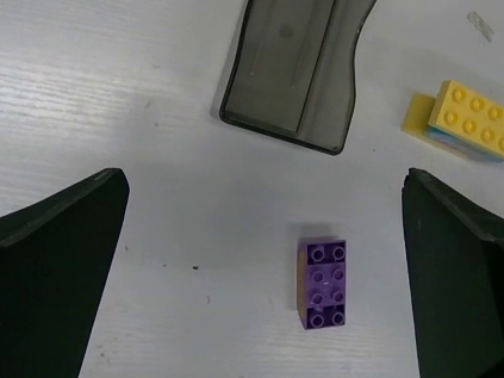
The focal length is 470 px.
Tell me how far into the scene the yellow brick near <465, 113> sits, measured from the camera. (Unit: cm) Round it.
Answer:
about 31 centimeters
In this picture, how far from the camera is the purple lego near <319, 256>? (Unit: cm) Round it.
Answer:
about 33 centimeters
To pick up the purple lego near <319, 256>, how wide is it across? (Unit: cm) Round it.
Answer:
about 3 centimeters
